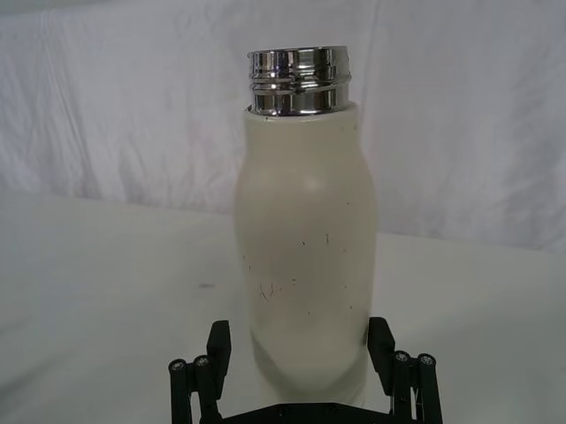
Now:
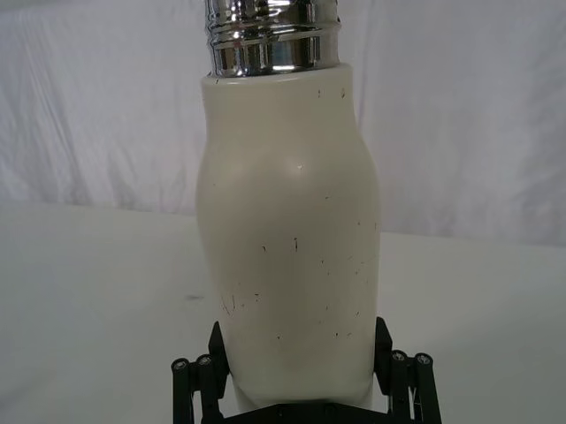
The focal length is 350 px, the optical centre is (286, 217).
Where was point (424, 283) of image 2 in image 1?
[413, 278]
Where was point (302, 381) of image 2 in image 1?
[314, 341]
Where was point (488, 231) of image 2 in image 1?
[474, 234]
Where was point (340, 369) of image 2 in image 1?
[343, 333]
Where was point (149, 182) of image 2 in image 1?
[159, 178]
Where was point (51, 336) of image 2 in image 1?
[76, 317]
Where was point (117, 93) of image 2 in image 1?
[131, 93]
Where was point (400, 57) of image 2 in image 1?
[398, 73]
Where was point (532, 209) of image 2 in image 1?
[514, 215]
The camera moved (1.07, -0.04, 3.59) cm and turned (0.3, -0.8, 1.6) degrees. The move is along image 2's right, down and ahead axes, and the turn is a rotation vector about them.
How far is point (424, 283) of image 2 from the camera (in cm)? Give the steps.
In image 1: (413, 278)
Lens distortion: small
Without the rotation = (413, 278) rotated by (-0.3, 0.8, -1.6) degrees = (420, 277)
Disparity in y = 277 - 283 = -6 px, too small to triangulate
Depth ≈ 34.2 cm
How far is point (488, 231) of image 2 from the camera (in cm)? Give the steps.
In image 1: (474, 234)
Lens distortion: small
Without the rotation = (474, 234) rotated by (-0.3, 0.8, -1.6) degrees = (481, 231)
Disparity in x = 481 - 488 = -7 px, too small to triangulate
Depth ≈ 44.1 cm
